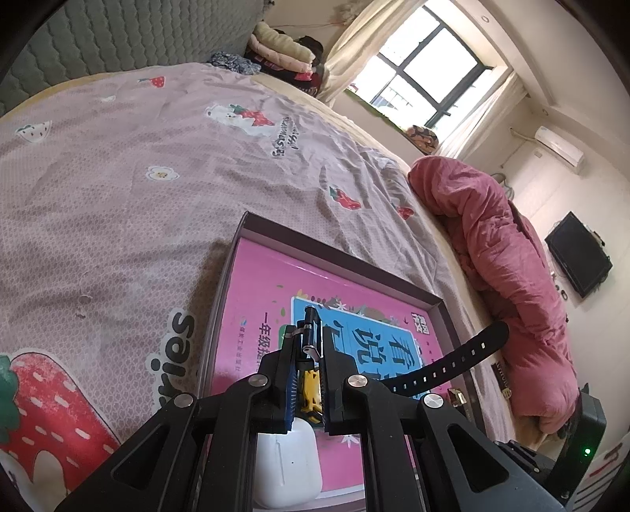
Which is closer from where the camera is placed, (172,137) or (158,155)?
(158,155)

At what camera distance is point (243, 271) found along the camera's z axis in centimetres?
19.9

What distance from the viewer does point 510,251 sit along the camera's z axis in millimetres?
564

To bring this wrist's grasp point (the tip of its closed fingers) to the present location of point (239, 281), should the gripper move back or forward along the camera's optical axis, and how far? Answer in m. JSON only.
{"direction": "forward", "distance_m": 0.061}

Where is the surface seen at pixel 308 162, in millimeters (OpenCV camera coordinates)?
(-5, -201, 426)

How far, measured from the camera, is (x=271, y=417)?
6.2cm

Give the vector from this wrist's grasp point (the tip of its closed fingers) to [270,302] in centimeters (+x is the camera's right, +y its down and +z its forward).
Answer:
(-3.3, -0.8, 6.6)

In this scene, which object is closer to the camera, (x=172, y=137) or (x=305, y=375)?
(x=305, y=375)

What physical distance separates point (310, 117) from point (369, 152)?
26.0cm

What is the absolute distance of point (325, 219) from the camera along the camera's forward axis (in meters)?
0.340

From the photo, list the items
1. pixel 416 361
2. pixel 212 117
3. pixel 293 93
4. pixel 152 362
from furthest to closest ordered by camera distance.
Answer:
pixel 293 93 > pixel 212 117 > pixel 416 361 > pixel 152 362

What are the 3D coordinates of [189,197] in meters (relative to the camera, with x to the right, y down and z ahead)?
(-0.120, -0.073, 0.213)

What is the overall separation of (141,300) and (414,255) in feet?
1.559

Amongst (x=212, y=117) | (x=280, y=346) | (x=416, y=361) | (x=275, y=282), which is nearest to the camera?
(x=280, y=346)

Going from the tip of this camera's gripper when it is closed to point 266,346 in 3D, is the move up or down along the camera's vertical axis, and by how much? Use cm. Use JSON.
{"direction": "down", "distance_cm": 2.0}

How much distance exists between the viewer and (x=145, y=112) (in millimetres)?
244

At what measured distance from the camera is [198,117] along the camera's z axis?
1.051 ft

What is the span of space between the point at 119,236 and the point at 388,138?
3.029 meters

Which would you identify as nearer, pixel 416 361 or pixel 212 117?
pixel 416 361

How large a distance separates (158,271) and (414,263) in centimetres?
38.9

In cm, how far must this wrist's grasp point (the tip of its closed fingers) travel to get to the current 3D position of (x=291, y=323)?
6.6

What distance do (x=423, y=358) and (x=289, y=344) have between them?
0.769ft

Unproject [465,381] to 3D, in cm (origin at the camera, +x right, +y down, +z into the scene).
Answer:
(20.0, 14.4, 24.4)

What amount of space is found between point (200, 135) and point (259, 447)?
0.373m

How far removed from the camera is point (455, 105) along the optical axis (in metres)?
2.495

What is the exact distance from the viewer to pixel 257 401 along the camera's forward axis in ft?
0.221

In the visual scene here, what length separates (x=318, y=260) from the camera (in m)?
0.253
